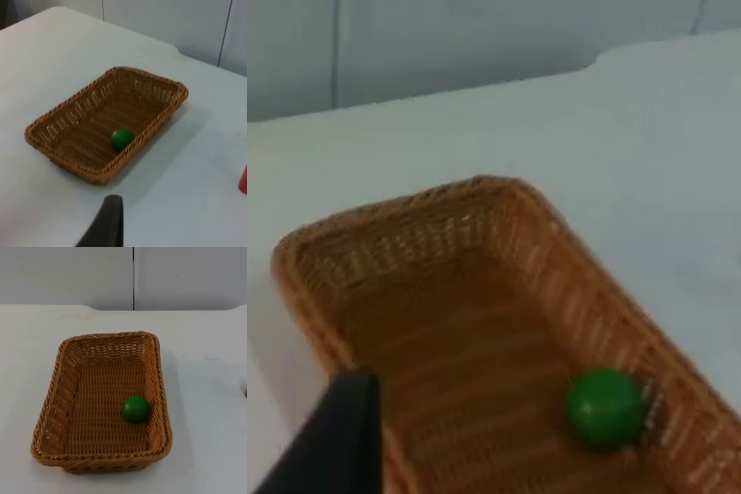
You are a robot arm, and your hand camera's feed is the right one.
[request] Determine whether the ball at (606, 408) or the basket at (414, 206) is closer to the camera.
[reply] ball
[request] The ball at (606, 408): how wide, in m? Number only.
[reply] 0.045
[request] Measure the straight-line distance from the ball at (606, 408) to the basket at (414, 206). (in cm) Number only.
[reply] 18.7
